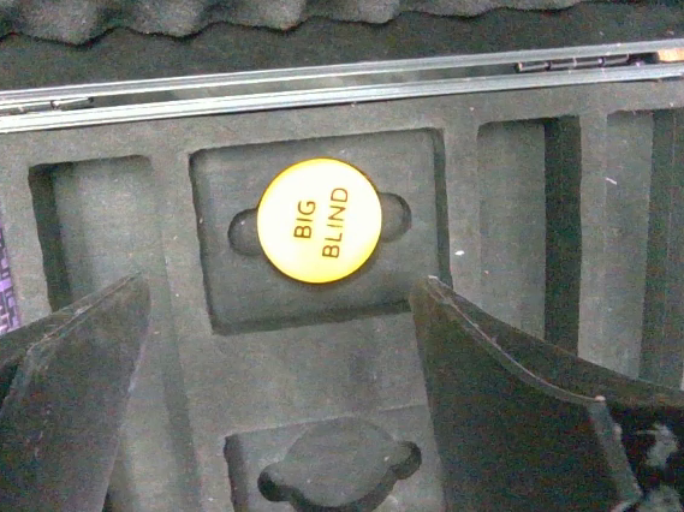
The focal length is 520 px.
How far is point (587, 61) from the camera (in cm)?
18.5
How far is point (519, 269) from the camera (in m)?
0.222
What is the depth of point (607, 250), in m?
0.228
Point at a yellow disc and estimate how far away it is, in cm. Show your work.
Position in the image: (320, 206)
Endpoints: (319, 159), (319, 283)
Span in pixels = 283 - 159 = 124 px
Actual span ~ 4.9 cm
Depth = focal length * actual span / span in pixels = 520 * 4.9 / 124 = 20.5 cm
